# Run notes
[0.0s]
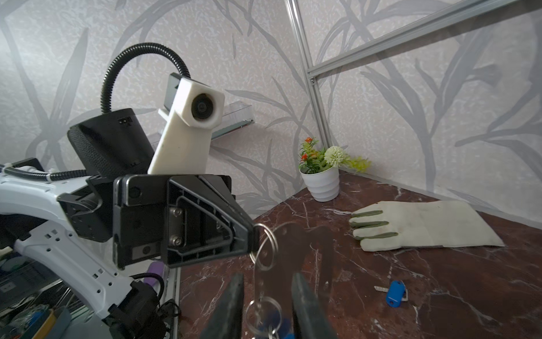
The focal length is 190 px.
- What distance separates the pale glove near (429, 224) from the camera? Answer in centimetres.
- 44.9 cm or so.
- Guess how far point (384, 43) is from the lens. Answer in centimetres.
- Somewhere near 48.5 cm.
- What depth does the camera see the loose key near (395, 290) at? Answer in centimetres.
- Looks like 36.2 cm.
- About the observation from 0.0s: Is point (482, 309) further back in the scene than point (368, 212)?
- No
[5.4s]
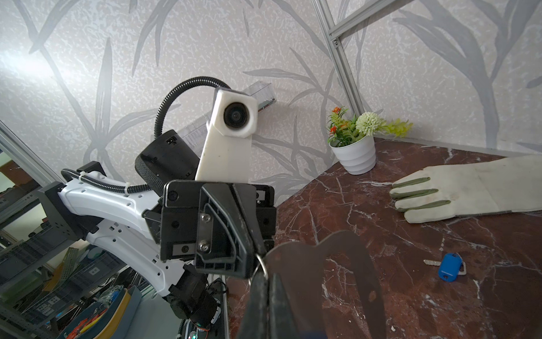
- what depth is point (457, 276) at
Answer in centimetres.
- Maybe 31.6 cm.
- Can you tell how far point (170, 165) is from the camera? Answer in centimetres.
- Somewhere near 21.8 cm.
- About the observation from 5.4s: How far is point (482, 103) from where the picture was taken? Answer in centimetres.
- It's 45.7 cm away.
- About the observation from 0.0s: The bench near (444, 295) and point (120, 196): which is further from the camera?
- I'd go with the bench near (444, 295).
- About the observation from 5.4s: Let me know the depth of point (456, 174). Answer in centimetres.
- It's 43.4 cm away.
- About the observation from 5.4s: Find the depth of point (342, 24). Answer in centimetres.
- Estimated at 62.7 cm.
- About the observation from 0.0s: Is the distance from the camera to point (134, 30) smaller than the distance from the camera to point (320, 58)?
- Yes
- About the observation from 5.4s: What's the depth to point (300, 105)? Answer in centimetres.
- I'd estimate 75.6 cm.
